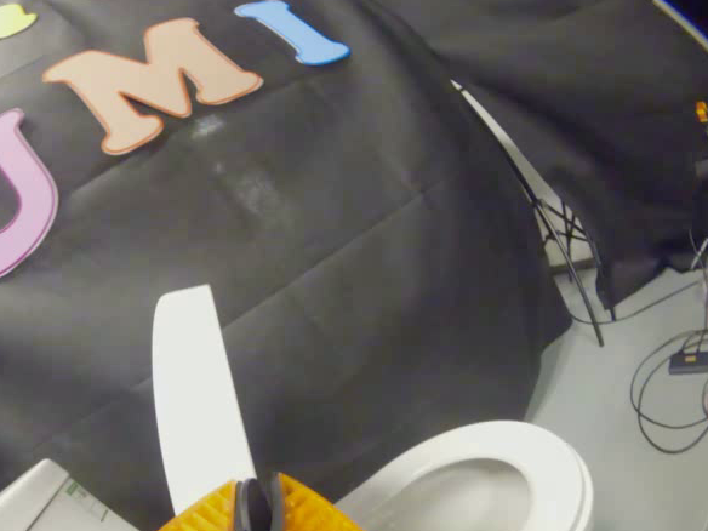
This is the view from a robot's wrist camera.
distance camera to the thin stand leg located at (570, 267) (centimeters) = 103.8
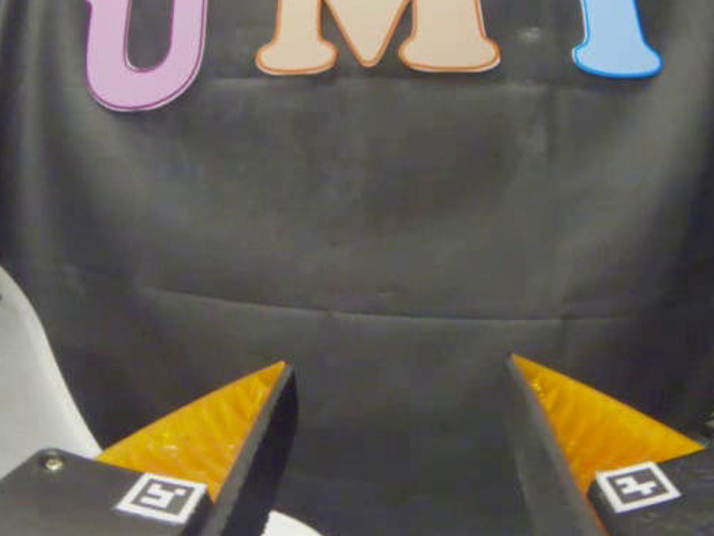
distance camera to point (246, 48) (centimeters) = 63.9
